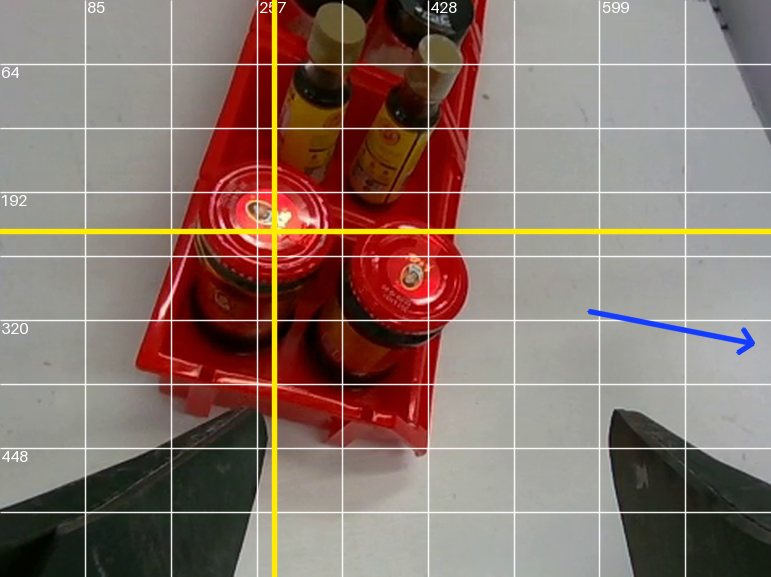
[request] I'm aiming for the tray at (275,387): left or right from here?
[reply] It's left for the tray at (275,387).
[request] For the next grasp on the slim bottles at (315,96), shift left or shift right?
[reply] That's left.
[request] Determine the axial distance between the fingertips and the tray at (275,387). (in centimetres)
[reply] The tray at (275,387): 12.2 centimeters.
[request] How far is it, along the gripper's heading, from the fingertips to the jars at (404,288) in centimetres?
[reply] Around 15.3 centimeters forward.
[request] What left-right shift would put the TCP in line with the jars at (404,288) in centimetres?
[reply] 2.3 centimeters to the left.
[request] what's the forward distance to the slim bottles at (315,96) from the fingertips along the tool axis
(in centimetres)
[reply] 27.9 centimeters in the pointing direction.
